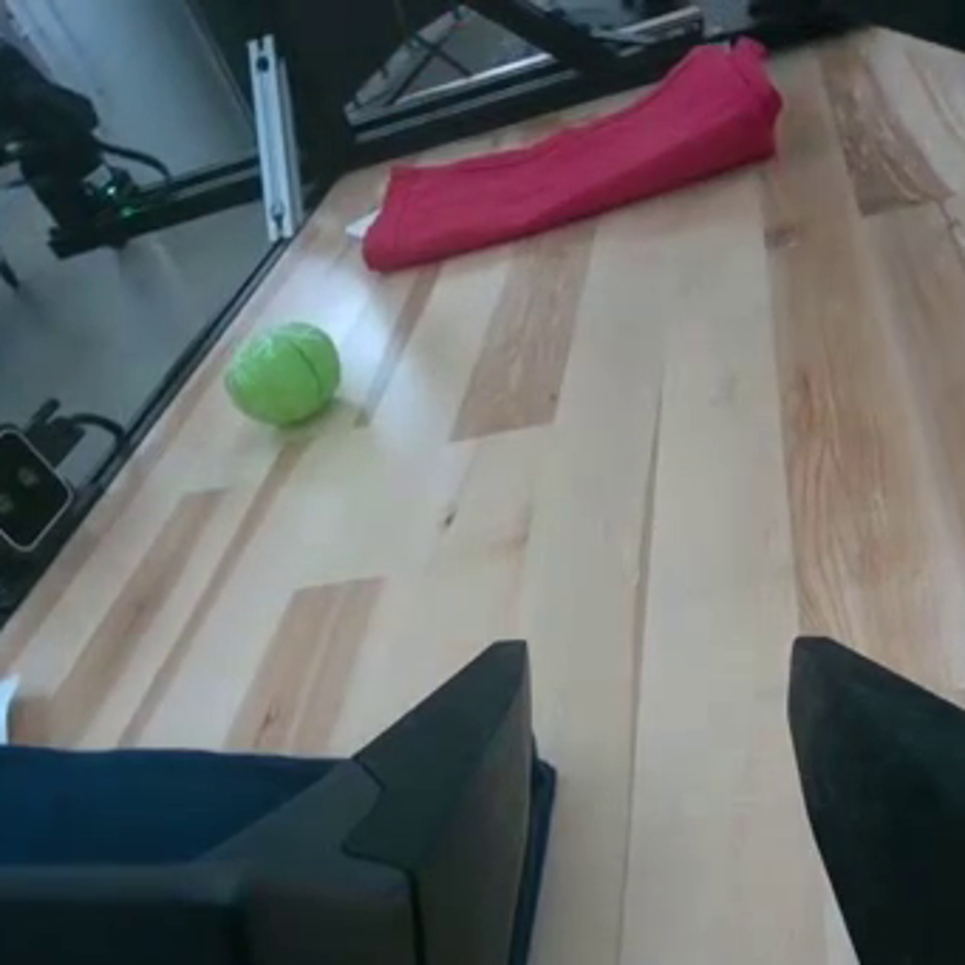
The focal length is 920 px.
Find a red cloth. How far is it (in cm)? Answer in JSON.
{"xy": [474, 202], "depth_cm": 53.7}
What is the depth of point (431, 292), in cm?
49.1
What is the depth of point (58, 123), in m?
0.71
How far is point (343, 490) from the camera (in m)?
0.37
